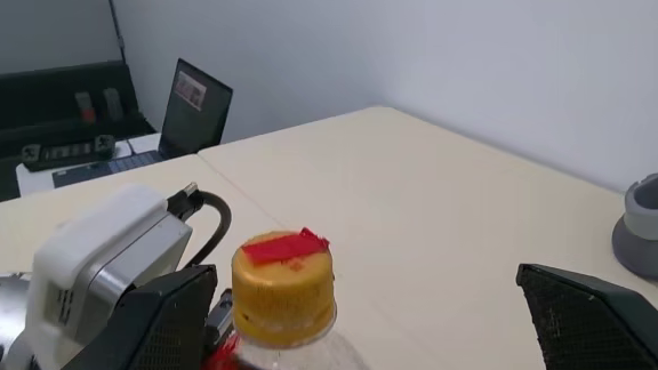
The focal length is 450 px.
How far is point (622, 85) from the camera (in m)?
0.531
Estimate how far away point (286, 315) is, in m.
0.113
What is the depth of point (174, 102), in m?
1.026
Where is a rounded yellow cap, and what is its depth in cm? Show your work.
Location: (285, 308)
Edges: (233, 291), (332, 286)
Apparent span = √((332 − 233)² + (291 − 286)²) = 99 px
Real span ≈ 2.6 cm
Distance = focal length × real span / apparent span = 450 × 2.6 / 99 = 11.8 cm
